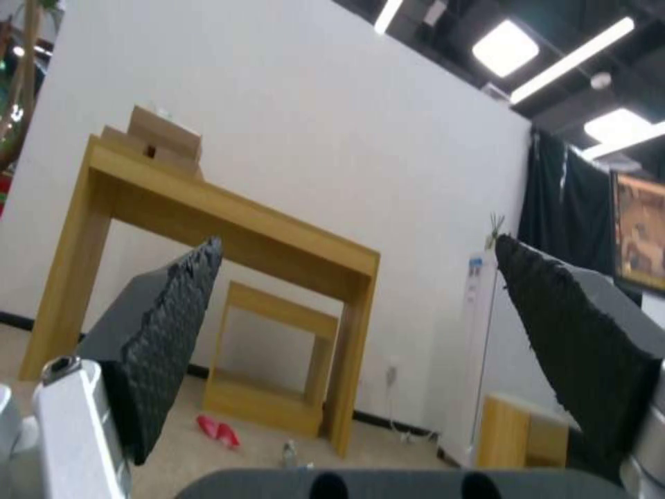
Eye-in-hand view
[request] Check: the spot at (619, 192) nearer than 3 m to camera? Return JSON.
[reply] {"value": true}
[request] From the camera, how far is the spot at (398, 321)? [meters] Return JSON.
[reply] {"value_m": 2.42}
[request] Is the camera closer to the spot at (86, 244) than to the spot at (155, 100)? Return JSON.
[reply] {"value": true}
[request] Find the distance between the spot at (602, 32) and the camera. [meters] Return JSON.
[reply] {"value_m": 3.93}
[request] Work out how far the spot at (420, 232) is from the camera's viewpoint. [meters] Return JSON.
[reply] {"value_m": 2.50}
